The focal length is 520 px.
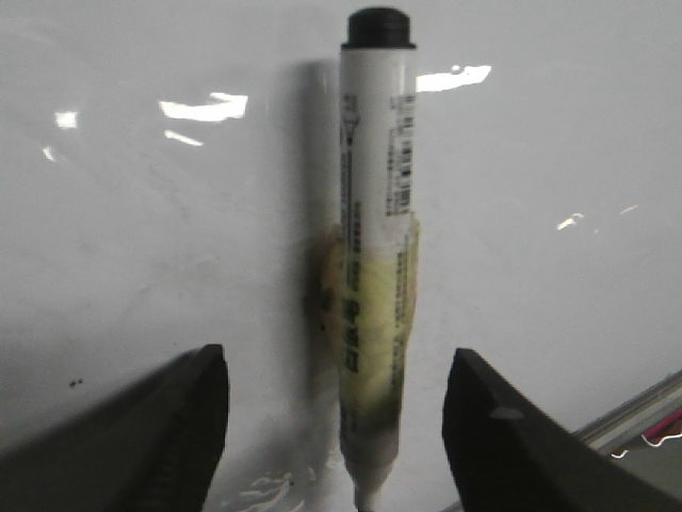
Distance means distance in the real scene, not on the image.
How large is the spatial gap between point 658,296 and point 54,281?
0.727ft

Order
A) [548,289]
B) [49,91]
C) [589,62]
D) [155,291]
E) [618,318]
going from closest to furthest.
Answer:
[49,91] → [155,291] → [589,62] → [548,289] → [618,318]

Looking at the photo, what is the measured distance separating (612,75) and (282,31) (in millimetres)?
113

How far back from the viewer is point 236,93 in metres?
0.12

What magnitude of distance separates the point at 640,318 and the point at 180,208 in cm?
19.4

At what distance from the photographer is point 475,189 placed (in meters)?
0.16

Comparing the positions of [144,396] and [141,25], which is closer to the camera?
[141,25]

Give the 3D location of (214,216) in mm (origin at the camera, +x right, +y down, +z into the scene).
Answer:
(-30, -4, 125)

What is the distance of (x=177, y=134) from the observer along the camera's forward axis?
116mm

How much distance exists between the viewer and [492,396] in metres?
0.09

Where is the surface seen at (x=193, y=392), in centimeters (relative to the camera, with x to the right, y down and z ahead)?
(-2.5, 2.7, 9.0)

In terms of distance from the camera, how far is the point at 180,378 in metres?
0.09

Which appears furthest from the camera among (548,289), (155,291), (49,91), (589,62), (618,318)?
(618,318)

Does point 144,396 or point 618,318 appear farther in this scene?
point 618,318

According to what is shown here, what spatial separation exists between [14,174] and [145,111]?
0.091 ft

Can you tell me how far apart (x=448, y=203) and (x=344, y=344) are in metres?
0.06

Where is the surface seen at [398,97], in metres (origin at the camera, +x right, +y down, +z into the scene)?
(0.011, -0.027, 0.103)

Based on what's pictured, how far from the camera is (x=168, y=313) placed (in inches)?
5.00

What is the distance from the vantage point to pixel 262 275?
136 mm

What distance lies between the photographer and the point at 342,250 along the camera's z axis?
12.0 cm

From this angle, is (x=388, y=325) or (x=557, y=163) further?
(x=557, y=163)

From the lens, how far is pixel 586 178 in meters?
0.18

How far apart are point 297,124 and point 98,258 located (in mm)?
55
